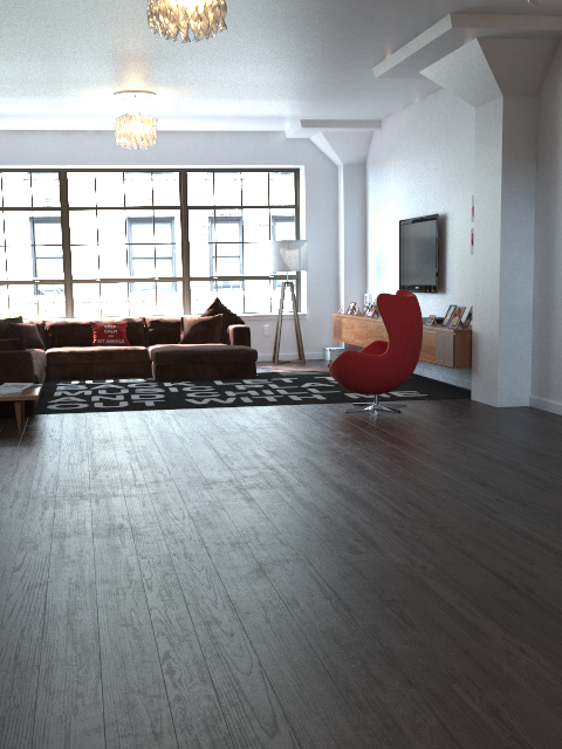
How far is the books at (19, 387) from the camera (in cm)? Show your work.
Opposite edges: (2, 384), (37, 384)
Physical span ≈ 28.5 cm
Span in pixels = 37 - 2 = 35 px
Focal length ≈ 1040 px
Distance from the camera = focal length × physical span / span in pixels = 1040 × 28.5 / 35 = 846.9 cm
